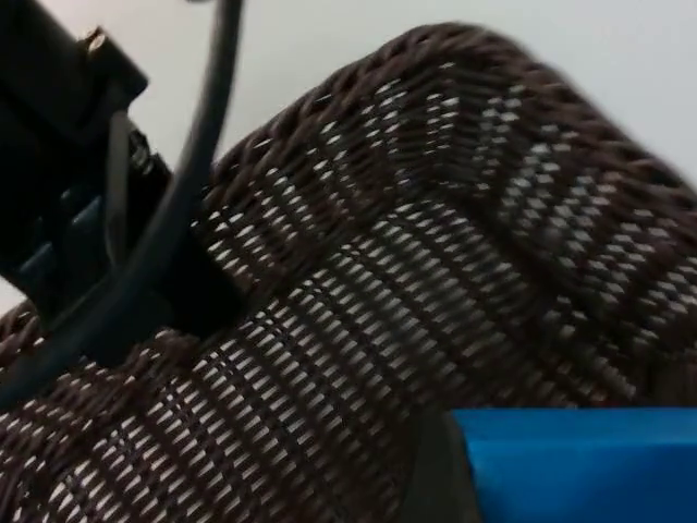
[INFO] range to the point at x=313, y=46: 459 millimetres
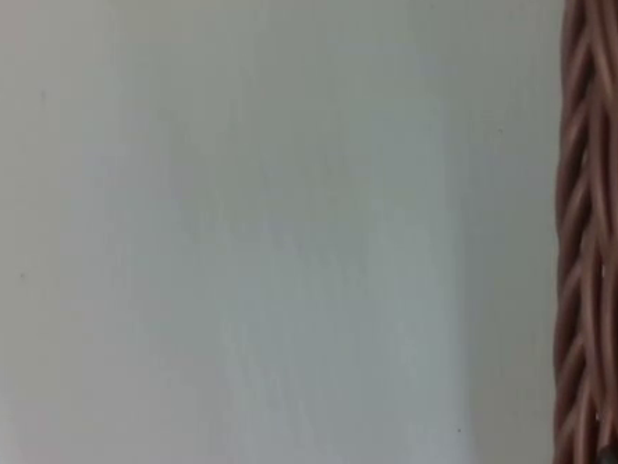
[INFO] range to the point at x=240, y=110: 208 millimetres
